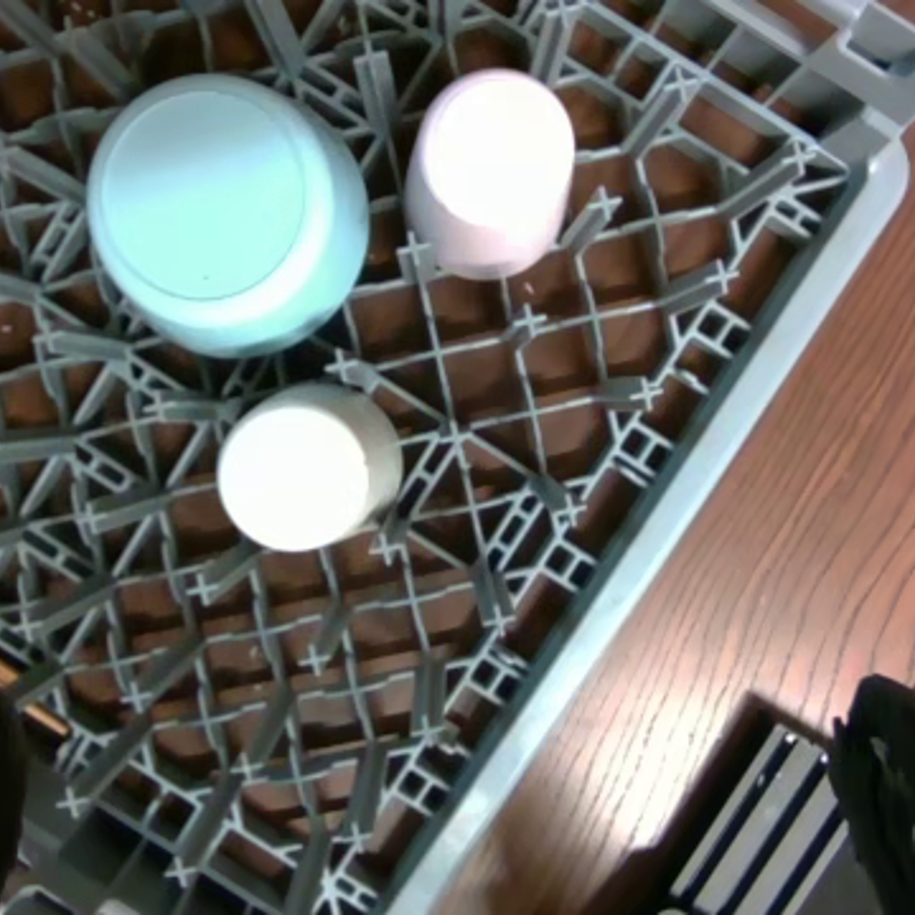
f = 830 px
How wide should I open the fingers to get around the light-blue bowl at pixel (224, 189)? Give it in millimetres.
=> 113 millimetres
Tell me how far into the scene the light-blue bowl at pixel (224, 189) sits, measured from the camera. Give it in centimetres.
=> 31.9 centimetres
